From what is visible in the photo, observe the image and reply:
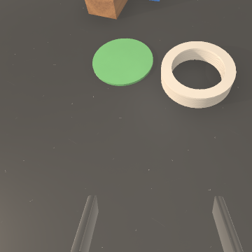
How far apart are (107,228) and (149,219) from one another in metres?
0.05

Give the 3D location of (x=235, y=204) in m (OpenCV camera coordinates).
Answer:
(0.126, 0.091, 0.268)

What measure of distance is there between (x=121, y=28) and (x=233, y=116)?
244 millimetres

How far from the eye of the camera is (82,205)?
0.956ft

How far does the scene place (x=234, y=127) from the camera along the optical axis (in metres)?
0.31

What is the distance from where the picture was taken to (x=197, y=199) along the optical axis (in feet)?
0.91

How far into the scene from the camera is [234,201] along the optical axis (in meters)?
0.27

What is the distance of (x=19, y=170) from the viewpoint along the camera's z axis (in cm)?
32.3

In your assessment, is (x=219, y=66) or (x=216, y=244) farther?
(x=219, y=66)

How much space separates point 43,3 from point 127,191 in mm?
402

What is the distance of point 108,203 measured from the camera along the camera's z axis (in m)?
0.29

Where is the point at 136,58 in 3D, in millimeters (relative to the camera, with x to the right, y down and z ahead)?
(17, -107, 385)

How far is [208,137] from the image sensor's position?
31.1 centimetres

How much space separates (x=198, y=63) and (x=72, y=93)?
0.655ft

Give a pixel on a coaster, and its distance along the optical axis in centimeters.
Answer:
(122, 61), 38.5 centimeters

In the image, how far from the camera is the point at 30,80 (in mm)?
393
